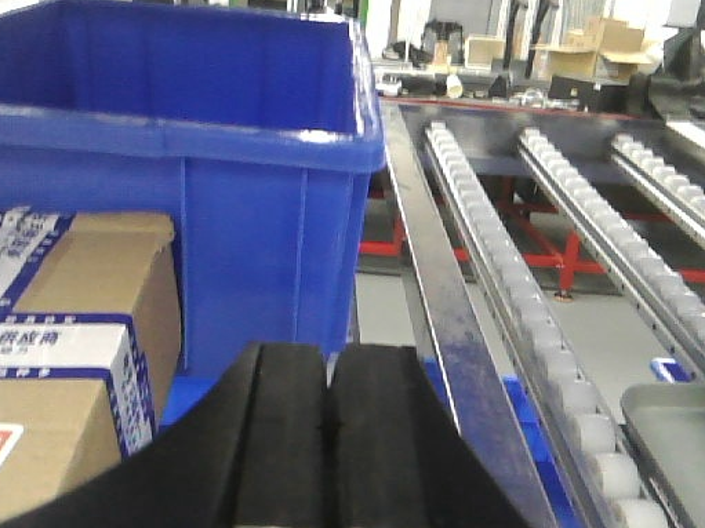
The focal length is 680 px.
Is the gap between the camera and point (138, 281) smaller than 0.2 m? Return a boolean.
False

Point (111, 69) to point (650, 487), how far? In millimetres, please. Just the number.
670

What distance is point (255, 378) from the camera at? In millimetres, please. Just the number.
108

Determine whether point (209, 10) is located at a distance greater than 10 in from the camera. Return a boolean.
True

